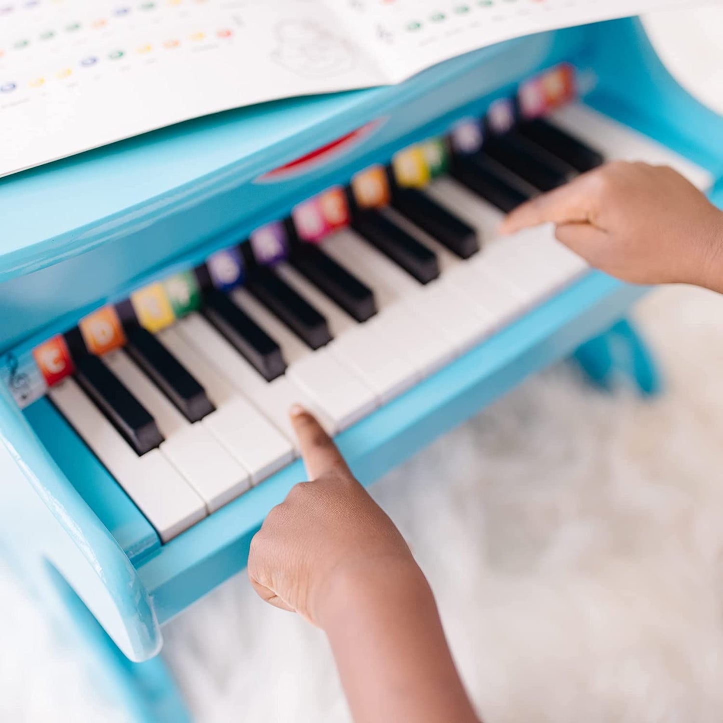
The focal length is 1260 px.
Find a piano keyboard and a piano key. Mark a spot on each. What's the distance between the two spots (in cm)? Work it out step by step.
Piano keyboard: pixel (319, 322), depth: about 52.5 cm
Piano key: pixel (130, 466), depth: about 48.5 cm
Gap in the image plane: about 9.1 cm
Depth gap = 52.5 - 48.5 = 4.0 cm
Distance = sqrt(gap in the image plane^2 + depth gap^2) = sqrt(9.1^2 + 4.0^2) = 9.9 cm
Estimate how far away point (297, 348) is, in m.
0.528
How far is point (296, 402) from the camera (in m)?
0.510
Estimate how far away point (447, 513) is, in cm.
69.1
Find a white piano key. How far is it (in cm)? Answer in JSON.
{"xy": [184, 440], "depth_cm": 49.6}
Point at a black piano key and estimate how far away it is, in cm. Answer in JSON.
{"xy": [118, 404], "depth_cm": 49.4}
